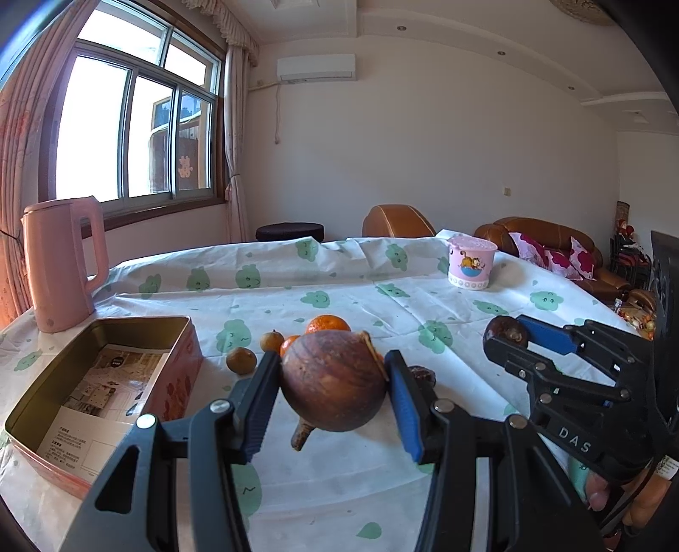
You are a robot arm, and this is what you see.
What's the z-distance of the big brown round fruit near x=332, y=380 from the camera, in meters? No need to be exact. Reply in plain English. The big brown round fruit near x=332, y=380 sits 0.09 meters from the camera.
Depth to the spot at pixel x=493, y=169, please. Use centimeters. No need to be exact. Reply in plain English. The camera sees the spot at pixel x=493, y=169 at a depth of 216 centimeters.
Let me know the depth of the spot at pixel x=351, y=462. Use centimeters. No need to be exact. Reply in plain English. The spot at pixel x=351, y=462 has a depth from the camera of 14 centimeters.
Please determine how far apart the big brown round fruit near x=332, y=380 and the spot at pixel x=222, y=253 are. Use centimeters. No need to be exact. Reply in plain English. A string stretched from the big brown round fruit near x=332, y=380 to the spot at pixel x=222, y=253 would measure 42 centimeters.
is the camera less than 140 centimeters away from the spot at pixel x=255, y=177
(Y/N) N
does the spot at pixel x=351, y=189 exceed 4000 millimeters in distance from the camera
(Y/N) N
